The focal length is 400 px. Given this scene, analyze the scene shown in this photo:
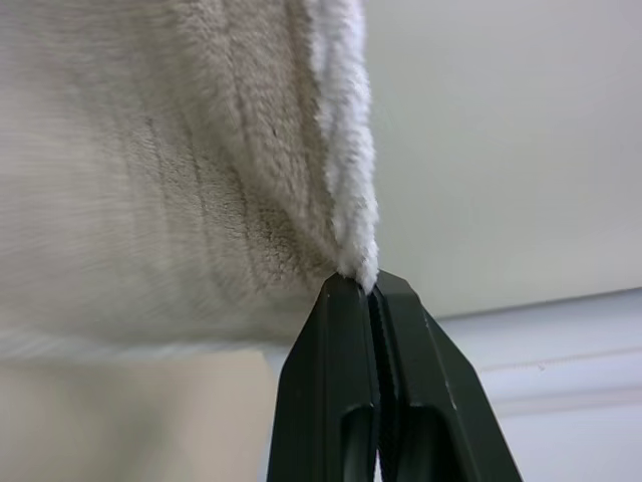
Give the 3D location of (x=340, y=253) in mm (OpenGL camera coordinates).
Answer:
(5, -2, -79)

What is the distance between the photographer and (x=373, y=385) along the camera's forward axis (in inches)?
2.45

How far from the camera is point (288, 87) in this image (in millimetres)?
72

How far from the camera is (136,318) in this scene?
108 millimetres

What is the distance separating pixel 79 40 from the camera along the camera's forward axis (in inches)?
3.21

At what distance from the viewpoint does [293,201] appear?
81 millimetres

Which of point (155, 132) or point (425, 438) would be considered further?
point (155, 132)

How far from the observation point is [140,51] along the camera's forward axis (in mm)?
80

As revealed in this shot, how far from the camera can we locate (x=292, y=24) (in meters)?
0.069

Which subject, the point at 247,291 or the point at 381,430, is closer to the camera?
the point at 381,430

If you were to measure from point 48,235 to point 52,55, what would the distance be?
0.041 meters

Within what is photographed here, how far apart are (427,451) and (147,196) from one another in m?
0.080

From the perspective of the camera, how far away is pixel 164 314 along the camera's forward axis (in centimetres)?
10.7

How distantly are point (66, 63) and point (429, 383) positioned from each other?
9.6cm

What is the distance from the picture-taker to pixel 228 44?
71 mm

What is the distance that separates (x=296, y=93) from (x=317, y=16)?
0.013 m

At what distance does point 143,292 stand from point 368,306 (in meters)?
0.061

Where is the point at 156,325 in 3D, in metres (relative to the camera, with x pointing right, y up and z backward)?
(-0.045, -0.024, -0.111)

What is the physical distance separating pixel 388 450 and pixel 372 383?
0.046ft

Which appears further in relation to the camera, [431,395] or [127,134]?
[127,134]

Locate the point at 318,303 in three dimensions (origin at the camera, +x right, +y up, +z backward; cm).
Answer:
(0.1, -1.2, -7.5)
